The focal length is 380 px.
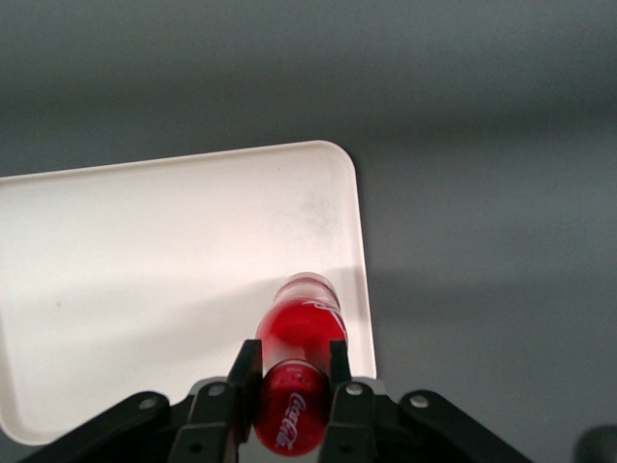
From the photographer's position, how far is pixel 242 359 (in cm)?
13.3

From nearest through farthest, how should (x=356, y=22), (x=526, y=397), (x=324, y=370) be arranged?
(x=324, y=370) → (x=356, y=22) → (x=526, y=397)

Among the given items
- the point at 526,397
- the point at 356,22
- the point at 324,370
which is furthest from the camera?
the point at 526,397

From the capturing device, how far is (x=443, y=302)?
374 millimetres

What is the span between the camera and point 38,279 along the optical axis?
0.36m

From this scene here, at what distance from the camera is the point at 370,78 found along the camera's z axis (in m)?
0.35

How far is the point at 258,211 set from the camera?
36.2 centimetres

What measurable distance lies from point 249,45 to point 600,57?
0.34 m

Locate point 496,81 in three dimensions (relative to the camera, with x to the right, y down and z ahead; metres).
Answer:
(0.182, -0.146, 0.357)

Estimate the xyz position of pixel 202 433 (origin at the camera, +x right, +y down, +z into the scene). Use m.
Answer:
(-0.024, 0.045, 0.084)

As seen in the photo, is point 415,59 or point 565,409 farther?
point 565,409

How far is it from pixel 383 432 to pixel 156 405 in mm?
62

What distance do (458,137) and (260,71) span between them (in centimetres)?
20.0

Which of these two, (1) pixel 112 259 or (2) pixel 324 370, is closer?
(2) pixel 324 370

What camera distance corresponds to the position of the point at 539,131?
14.25 inches

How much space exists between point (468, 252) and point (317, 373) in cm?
28.0

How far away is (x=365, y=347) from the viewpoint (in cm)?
37.2

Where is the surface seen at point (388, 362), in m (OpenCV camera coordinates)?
(0.082, 0.134, 0.379)

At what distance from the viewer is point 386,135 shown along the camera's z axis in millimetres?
360

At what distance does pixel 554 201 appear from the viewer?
368mm

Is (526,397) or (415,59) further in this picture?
(526,397)

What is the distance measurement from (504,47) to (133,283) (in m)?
0.43

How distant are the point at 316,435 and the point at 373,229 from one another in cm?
25.6
